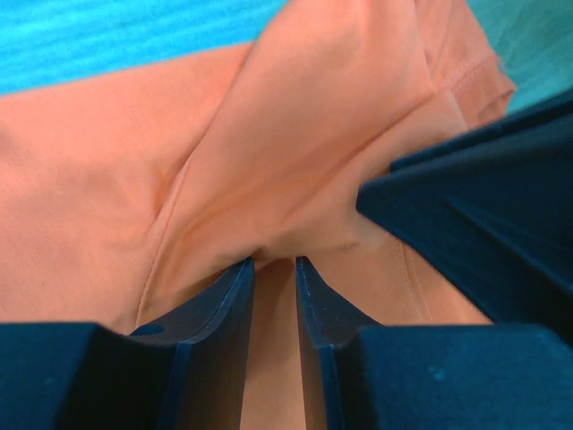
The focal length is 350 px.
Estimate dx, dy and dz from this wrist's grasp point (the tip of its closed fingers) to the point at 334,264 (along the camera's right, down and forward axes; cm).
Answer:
(2.8, 0.3, 1.6)

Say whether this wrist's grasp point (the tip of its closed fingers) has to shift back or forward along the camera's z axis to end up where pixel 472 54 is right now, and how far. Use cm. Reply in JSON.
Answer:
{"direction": "forward", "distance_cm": 3.6}

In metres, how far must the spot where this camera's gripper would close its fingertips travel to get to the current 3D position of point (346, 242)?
0.034

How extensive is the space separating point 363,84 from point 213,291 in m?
0.114

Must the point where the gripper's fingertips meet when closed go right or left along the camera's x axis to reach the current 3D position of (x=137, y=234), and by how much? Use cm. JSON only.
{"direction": "left", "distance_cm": 5.2}

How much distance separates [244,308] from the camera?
122 millimetres

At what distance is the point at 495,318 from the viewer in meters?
0.102

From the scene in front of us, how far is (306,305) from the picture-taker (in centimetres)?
9.1

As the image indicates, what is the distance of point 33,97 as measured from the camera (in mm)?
128

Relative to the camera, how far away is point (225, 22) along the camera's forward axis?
6.05 inches

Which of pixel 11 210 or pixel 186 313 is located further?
pixel 11 210

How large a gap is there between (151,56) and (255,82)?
0.144 ft

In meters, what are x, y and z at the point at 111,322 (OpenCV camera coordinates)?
(-0.066, 0.038, 0.129)

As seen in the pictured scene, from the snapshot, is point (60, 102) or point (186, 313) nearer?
point (186, 313)

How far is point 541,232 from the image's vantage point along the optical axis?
0.285ft

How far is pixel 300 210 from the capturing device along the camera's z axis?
0.147m

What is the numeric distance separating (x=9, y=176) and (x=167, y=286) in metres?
0.069

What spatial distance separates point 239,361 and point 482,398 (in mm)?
93

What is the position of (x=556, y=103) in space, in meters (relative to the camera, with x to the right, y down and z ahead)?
(0.077, -0.033, 0.100)

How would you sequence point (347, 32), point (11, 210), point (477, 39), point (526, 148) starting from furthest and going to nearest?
point (477, 39)
point (347, 32)
point (11, 210)
point (526, 148)

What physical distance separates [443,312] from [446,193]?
102mm

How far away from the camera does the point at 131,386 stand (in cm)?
4.5

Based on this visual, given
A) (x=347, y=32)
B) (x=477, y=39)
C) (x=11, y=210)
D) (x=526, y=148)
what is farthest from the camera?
(x=477, y=39)

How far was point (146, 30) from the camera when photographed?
14.2cm

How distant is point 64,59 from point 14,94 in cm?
2.2

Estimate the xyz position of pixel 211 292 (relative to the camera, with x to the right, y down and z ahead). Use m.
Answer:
(-0.022, 0.021, 0.100)

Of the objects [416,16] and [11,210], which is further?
[416,16]
